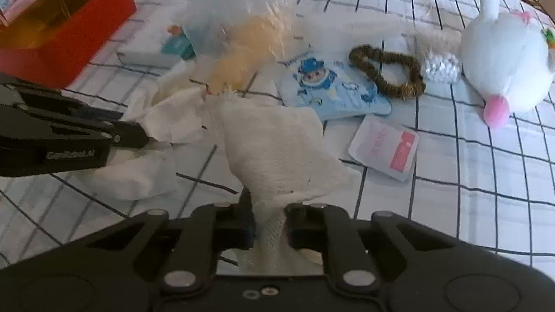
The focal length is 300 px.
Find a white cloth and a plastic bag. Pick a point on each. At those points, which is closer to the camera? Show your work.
White cloth: pixel (276, 152), depth ≈ 12.4 cm
Plastic bag: pixel (237, 24), depth ≈ 28.5 cm
Compare the depths: 12.4 < 28.5
Answer: white cloth
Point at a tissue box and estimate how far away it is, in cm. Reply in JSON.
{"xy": [49, 42], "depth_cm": 26.1}
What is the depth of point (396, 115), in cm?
24.8
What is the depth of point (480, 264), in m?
0.053
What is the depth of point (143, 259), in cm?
6.4
